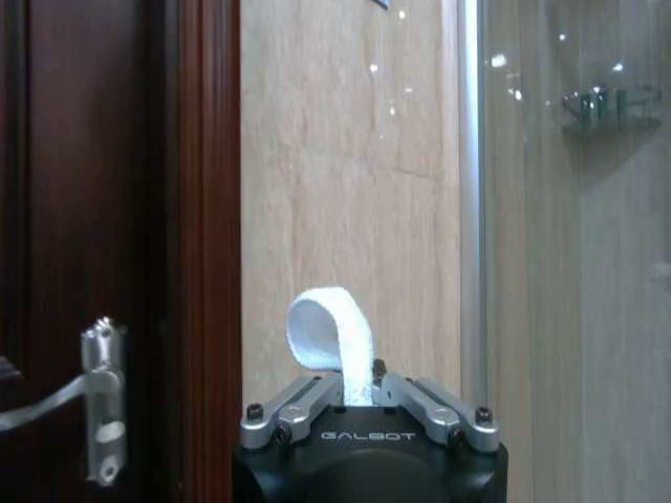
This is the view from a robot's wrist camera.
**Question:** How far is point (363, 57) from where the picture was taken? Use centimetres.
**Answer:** 56.4 centimetres, roughly.

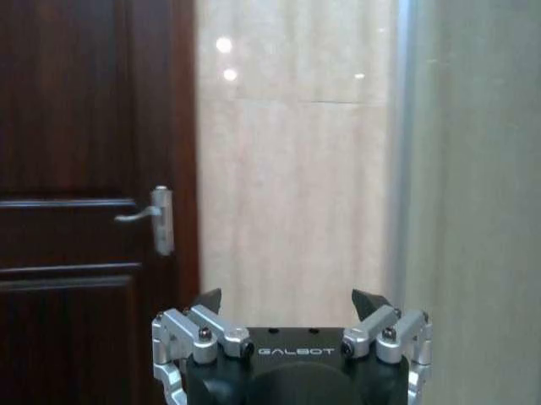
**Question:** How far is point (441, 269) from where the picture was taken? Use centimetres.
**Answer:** 75.4 centimetres, roughly.

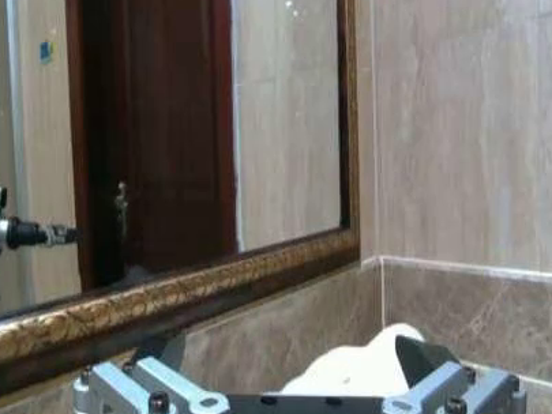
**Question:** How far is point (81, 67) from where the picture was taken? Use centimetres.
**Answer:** 147.7 centimetres, roughly.

